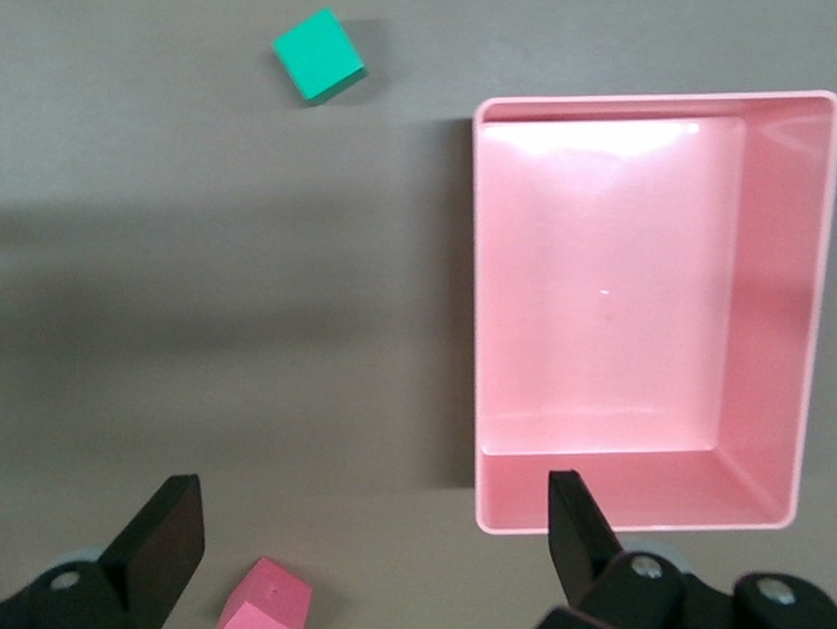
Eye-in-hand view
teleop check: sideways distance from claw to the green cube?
left: 5.6 cm

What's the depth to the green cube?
42.2 cm

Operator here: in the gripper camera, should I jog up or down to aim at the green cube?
up

